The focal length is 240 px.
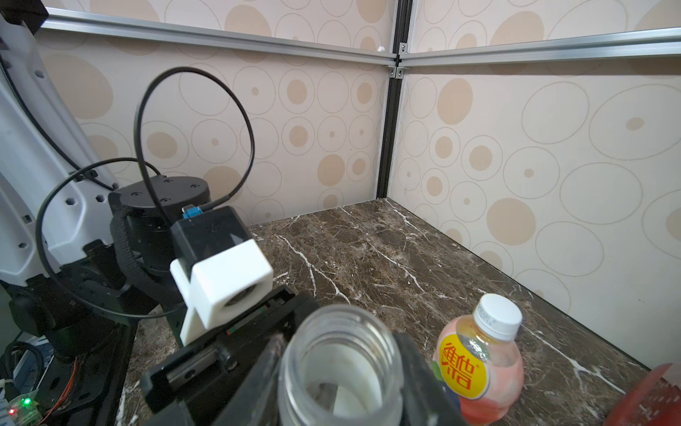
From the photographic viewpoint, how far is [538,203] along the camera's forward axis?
505 millimetres

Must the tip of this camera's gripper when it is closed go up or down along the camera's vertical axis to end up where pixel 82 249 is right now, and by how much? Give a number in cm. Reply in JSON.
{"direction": "up", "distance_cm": 2.2}

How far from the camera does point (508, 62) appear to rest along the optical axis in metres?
0.484

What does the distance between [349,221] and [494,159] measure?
0.397 meters

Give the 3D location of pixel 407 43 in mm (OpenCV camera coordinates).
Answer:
(205, -478, 724)

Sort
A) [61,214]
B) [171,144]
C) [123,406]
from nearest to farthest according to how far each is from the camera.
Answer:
[61,214] < [123,406] < [171,144]

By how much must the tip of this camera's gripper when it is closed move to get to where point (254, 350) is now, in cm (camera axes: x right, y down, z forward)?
(-5.8, 3.7, 6.6)

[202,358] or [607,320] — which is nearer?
[202,358]

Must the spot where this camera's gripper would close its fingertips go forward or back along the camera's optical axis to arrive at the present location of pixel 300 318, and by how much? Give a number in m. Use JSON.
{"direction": "forward", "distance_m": 0.086}

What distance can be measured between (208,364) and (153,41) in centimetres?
61.3

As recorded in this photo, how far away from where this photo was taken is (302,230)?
664 mm

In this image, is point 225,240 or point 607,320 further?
point 607,320

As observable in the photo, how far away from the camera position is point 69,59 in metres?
0.445

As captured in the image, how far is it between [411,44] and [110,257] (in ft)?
2.735

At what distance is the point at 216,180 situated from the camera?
65.1cm

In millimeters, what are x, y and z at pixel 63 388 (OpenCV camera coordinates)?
(-353, 210, 304)

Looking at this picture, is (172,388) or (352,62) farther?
(352,62)

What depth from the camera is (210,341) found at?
0.157 meters

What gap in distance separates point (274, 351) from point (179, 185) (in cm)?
16.9

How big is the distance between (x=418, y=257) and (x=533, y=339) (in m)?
0.247

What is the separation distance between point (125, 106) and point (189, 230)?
58.9 cm

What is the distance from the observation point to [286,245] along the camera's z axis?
60.1 cm

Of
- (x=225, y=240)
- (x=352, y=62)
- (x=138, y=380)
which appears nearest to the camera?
(x=225, y=240)

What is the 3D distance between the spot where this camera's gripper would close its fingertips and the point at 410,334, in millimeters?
363

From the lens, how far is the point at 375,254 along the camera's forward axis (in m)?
0.585

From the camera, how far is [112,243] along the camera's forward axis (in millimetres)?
213

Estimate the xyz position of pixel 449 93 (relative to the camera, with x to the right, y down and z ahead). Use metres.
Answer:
(0.293, -0.295, 0.635)
